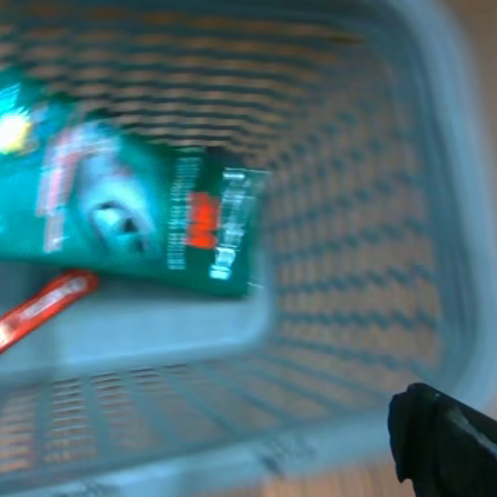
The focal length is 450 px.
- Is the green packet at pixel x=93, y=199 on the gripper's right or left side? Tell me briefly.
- Left!
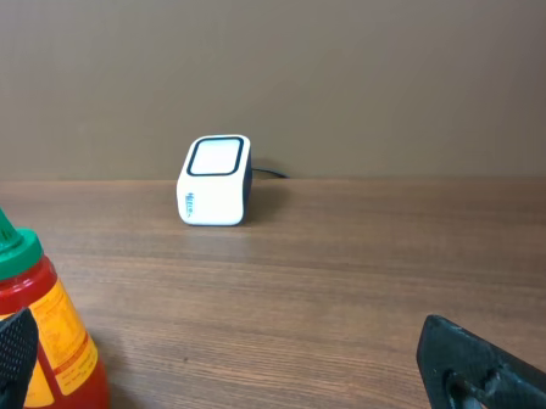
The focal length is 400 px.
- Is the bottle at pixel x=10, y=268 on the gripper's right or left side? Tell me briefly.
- Left!
